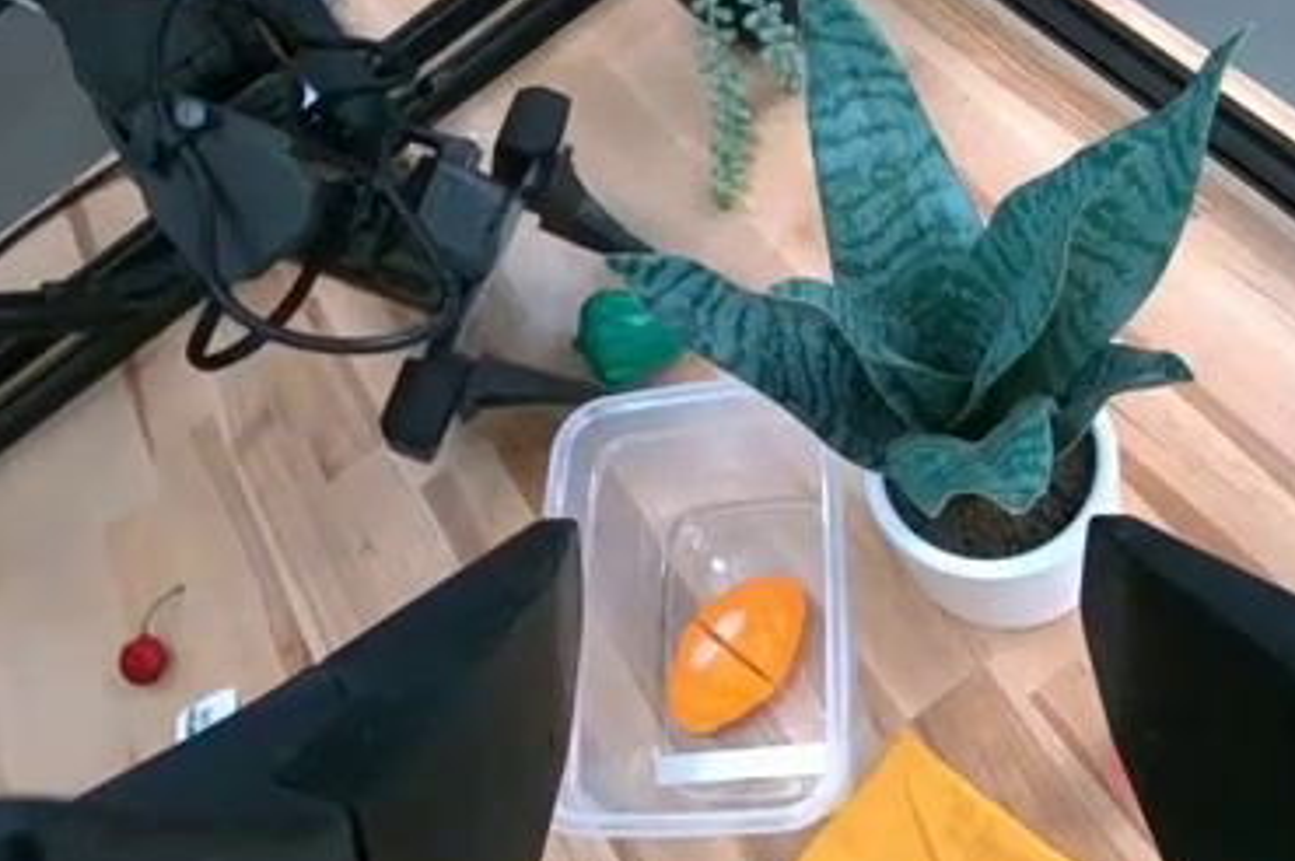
longest extent of the orange toy fruit at (x=729, y=663) (centimeters):
7
the orange toy fruit at (x=729, y=663)_width (centimeters):
5
the orange toy fruit at (x=729, y=663) camera distance (centimeters):
47
depth at the white pot at (x=1009, y=593) (centimeters):
43
depth to the green plant at (x=946, y=362) (centimeters):
38
